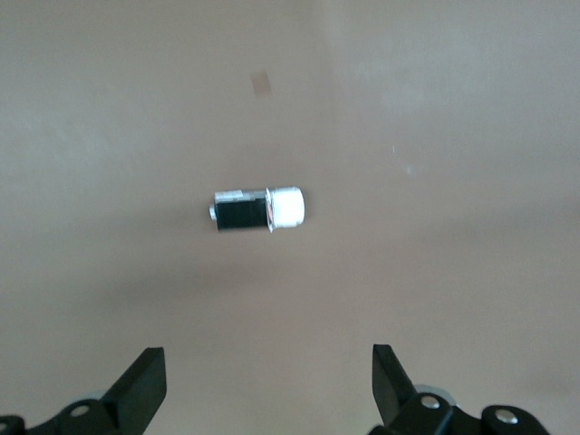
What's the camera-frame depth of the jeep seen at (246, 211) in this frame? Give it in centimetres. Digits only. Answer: 48.9
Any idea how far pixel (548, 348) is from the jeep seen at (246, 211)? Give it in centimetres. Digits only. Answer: 55.3
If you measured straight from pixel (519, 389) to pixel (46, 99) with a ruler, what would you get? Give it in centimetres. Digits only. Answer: 87.8
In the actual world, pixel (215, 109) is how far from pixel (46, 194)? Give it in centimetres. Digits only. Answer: 28.3
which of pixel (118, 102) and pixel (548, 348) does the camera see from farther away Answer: pixel (548, 348)
